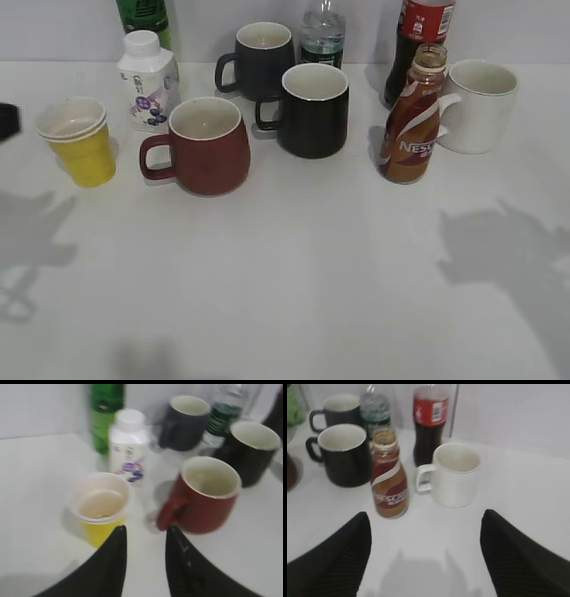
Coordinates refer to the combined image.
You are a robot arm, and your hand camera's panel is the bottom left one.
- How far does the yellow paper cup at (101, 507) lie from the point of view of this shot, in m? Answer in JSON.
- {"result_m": 0.285}
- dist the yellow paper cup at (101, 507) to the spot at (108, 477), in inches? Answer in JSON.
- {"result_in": 1.6}
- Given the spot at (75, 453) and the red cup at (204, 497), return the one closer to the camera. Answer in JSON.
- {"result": "red cup at (204, 497)"}
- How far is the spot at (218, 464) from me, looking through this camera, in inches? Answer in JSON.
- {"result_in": 12.1}
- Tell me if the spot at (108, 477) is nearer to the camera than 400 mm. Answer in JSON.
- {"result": true}
